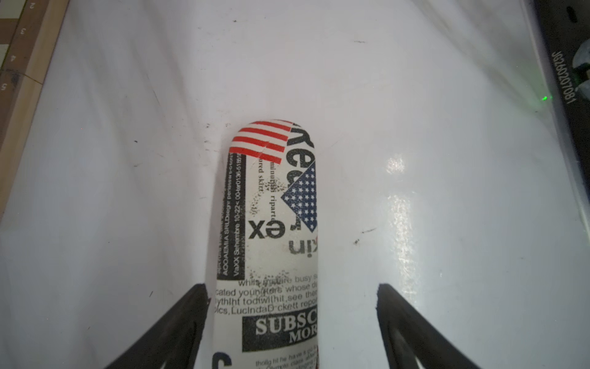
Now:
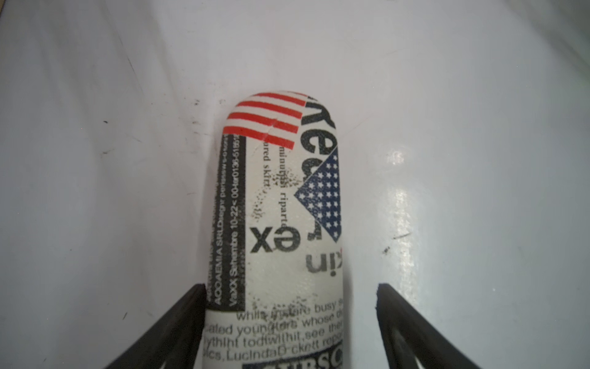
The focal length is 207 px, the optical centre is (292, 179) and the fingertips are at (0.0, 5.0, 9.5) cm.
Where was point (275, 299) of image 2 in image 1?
[266, 272]
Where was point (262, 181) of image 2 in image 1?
[257, 187]
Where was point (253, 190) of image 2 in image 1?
[250, 194]
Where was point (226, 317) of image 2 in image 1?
[231, 283]
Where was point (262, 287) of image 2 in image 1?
[257, 263]
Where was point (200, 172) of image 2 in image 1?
[210, 181]
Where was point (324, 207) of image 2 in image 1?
[303, 206]
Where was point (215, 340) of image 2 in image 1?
[223, 300]
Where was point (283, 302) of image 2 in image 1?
[272, 274]
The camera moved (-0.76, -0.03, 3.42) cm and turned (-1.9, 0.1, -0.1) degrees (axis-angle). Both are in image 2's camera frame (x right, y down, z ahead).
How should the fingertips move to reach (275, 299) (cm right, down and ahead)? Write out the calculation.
In image 1: (266, 272)
Lens distortion: small
Corrected for the turn = (266, 272) rotated by (1.9, -0.1, 0.1) degrees = (266, 264)
Parallax in y = 264 - 299 = -35 px
Pixels from centre = 264 - 179 = 85 px
Depth = (focal length * move down - pixels from centre * move ahead) / parallax = (207 * (-0.03) - 85 * 3.42) / (-35) = (-6.21 - 290.7) / (-35) = -296.91 / (-35) = 8.5 cm
Right of the camera: about -0.7 cm
Down from the camera: about 4.6 cm
From the fingertips = (right, down, depth) - fingertips = (-0.7, 4.6, 8.5) - (0.0, 5.0, 9.5) = (-0.7, -0.4, -1.0) cm
Between the fingers? yes
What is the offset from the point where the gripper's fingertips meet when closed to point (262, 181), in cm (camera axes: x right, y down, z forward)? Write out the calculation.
In image 1: (257, 187)
Lens distortion: small
Corrected for the turn = (257, 187) rotated by (1.9, -0.1, 0.1) degrees = (257, 180)
Parallax in x = 257 - 262 = -5 px, too small to triangulate
Depth: about 9.1 cm
Right of the camera = (x - centre x) * depth / focal length = (262 - 292) * 9.1 / 207 = -1.3 cm
Down from the camera = (y - centre y) * depth / focal length = (181 - 179) * 9.1 / 207 = 0.1 cm
From the fingertips = (right, down, depth) - fingertips = (-1.3, 0.1, 9.1) - (0.0, 5.0, 9.5) = (-1.3, -4.9, -0.4) cm
Between the fingers? no
